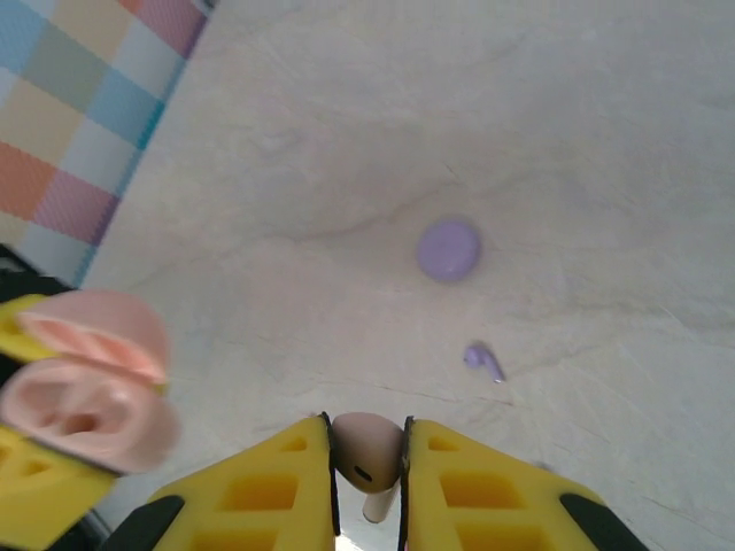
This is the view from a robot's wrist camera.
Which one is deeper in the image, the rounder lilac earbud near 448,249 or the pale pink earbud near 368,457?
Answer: the rounder lilac earbud
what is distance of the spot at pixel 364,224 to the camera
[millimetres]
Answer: 423 mm
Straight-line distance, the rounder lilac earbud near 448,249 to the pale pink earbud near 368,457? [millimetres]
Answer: 277 mm
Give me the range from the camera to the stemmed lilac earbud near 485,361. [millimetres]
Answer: 321 mm
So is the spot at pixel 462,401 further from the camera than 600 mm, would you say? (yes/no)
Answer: no
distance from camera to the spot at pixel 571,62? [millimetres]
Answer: 366 mm
